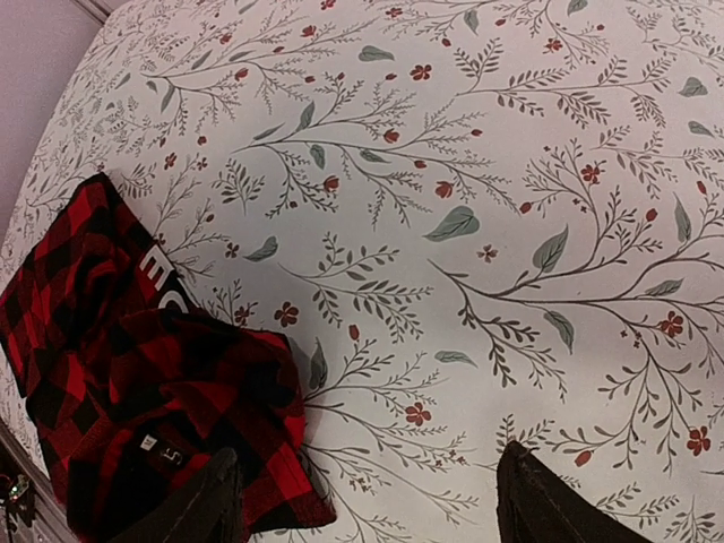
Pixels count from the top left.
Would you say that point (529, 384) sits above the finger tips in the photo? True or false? True.
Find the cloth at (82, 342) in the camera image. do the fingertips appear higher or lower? Lower.
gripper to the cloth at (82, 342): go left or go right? Left.
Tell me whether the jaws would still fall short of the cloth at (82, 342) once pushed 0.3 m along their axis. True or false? false
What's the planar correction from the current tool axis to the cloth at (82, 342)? Left by 0.255 m; down by 0.091 m.
